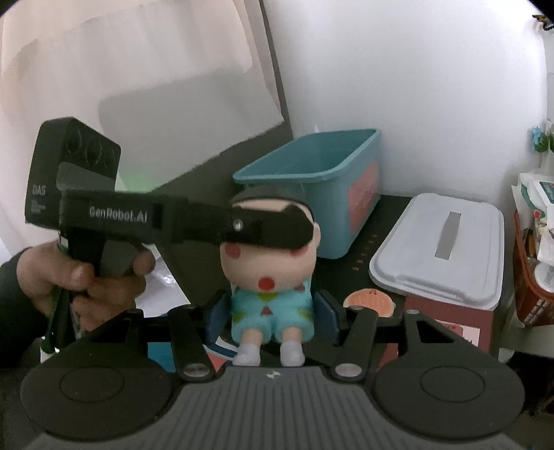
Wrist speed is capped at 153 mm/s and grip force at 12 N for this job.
Question: Now determine: the spot at <249, 102> or the spot at <160, 162>, which is farther from the camera? Answer in JSON.
Answer: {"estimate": "spot at <249, 102>"}

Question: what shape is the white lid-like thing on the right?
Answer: It's a flat rectangle with rounded corners.

Question: Tell me the distance between the camera and the doll at <270, 273>. Answer in centimetres. Answer in JSON.
Answer: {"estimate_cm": 12.5}

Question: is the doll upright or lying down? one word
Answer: Upright

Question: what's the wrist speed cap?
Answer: 153 mm/s

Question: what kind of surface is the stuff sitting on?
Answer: The things are on a dark, black-looking surface.

Question: depth from camera for the teal bin at <312, 194>
Answer in centimetres. Answer in JSON.
Answer: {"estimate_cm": 34.0}

Question: checking depth order, the spot at <203, 71> or the spot at <484, 224> nearer the camera? Answer in JSON.
Answer: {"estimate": "spot at <484, 224>"}

